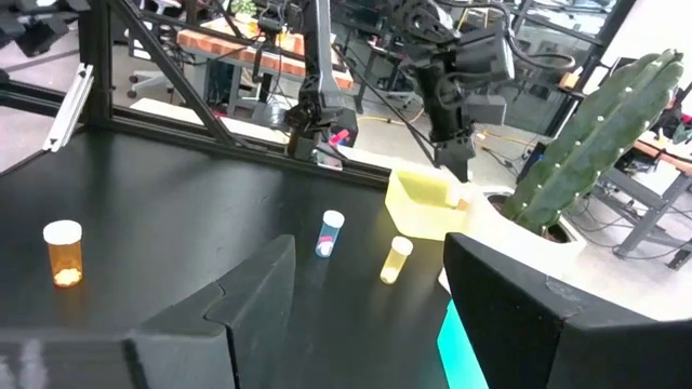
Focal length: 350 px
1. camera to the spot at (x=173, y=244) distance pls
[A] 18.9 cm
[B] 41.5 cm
B
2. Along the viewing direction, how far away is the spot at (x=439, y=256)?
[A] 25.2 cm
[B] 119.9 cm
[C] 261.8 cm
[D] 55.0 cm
D
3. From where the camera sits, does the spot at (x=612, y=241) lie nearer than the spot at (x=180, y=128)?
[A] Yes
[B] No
B
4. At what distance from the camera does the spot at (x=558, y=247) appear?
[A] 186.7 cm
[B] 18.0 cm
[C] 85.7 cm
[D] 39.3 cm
D
